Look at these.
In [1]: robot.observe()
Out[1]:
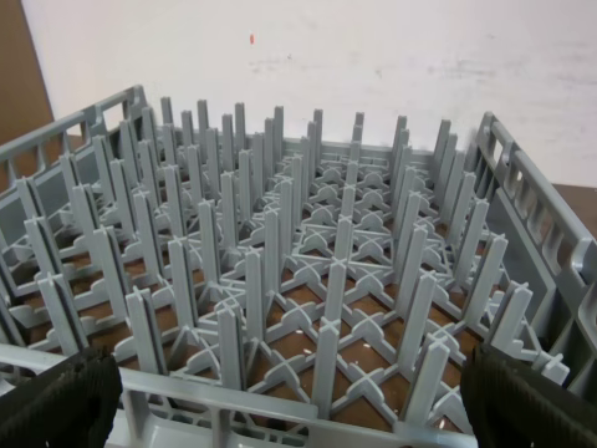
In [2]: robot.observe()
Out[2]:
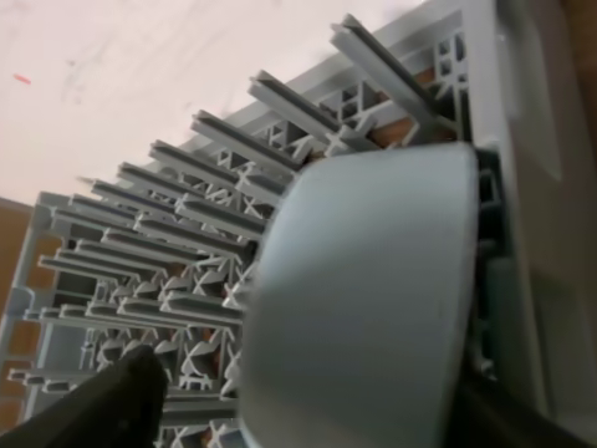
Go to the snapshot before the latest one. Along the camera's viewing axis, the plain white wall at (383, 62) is 53.8 centimetres out.
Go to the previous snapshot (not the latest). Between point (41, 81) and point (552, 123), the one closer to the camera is point (552, 123).
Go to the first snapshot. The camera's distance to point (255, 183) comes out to 47.5 centimetres.
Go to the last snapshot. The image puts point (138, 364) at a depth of 8.0 centimetres.
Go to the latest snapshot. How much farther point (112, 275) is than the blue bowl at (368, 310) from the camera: 35.0 centimetres.
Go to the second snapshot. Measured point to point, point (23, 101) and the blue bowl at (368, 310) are 38.8 centimetres apart.
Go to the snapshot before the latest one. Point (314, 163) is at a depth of 52.9 centimetres.
